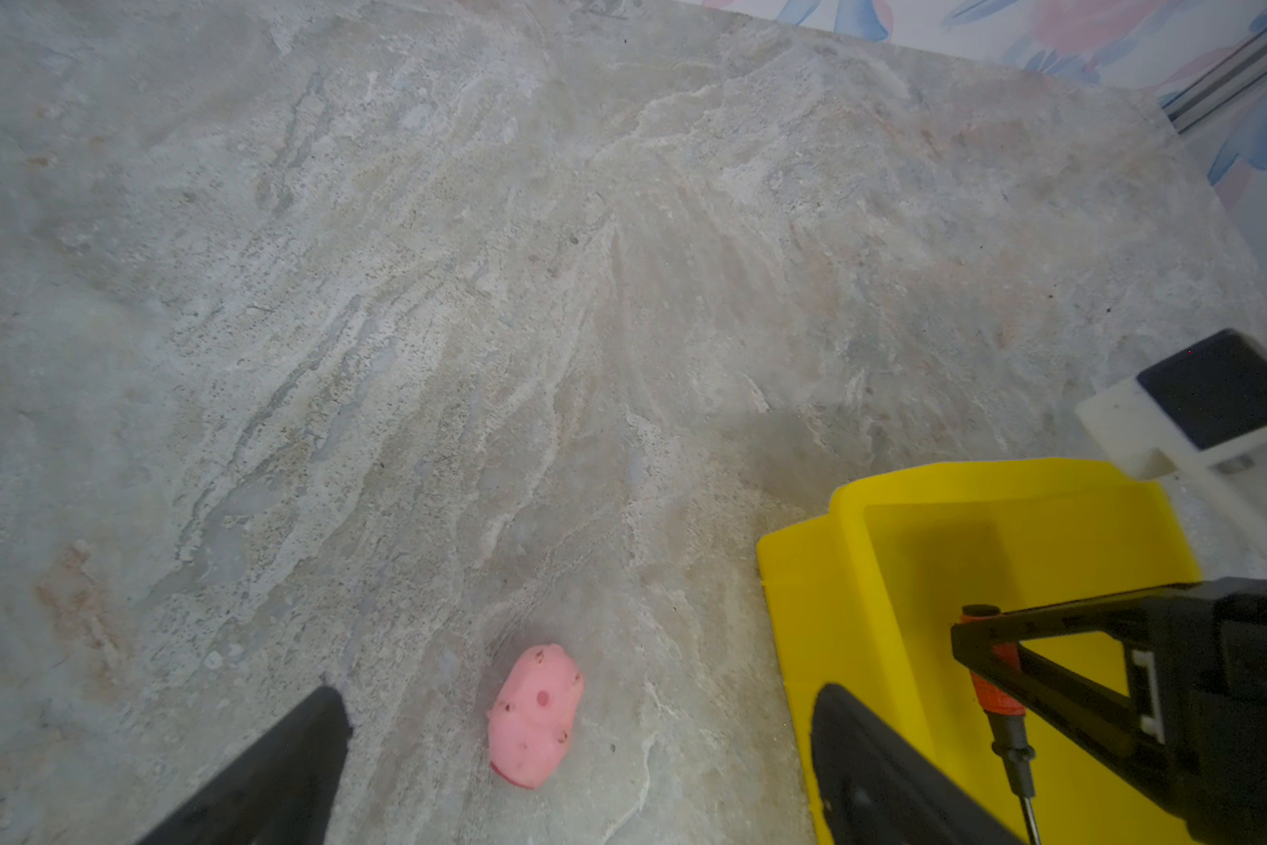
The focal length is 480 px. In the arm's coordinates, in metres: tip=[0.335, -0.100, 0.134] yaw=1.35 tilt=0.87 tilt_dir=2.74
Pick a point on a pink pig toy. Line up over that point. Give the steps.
Pink pig toy: at (530, 715)
Spot straight below the gripper: (523, 679)
Error right in the image ~ 0.002 m
Error up in the image ~ -0.011 m
Image right, in the arm's axes = (cos(yaw), sin(yaw)) = (cos(1.35), sin(1.35)) = (0.219, 0.976)
Image up, in the arm's axes = (-sin(yaw), cos(yaw)) = (-0.976, 0.219)
Move = error right * image right + error up * image up = 0.002 * (0.219, 0.976) + (-0.011) * (-0.976, 0.219) = (0.011, 0.000) m
Target = tip + move = (0.335, -0.100) + (0.011, 0.000) = (0.346, -0.100) m
Distance to move = sqrt(0.011**2 + 0.000**2) = 0.011 m
Lined up already (within 0.02 m)? 0.011 < 0.02, so yes
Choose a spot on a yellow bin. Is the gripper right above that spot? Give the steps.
Yellow bin: at (1014, 535)
Spot straight below the gripper: (523, 679)
Error right in the image ~ 0.272 m
Error up in the image ~ 0.061 m
Image right, in the arm's axes = (cos(yaw), sin(yaw)) = (cos(1.35), sin(1.35)) = (0.219, 0.976)
Image up, in the arm's axes = (-sin(yaw), cos(yaw)) = (-0.976, 0.219)
Move = error right * image right + error up * image up = 0.272 * (0.219, 0.976) + 0.061 * (-0.976, 0.219) = (0.000, 0.279) m
Target = tip + move = (0.335, -0.100) + (0.000, 0.279) = (0.335, 0.179) m
Distance to move = sqrt(0.000**2 + 0.279**2) = 0.279 m
Lined up (within 0.02 m)? 0.279 >= 0.02, so no
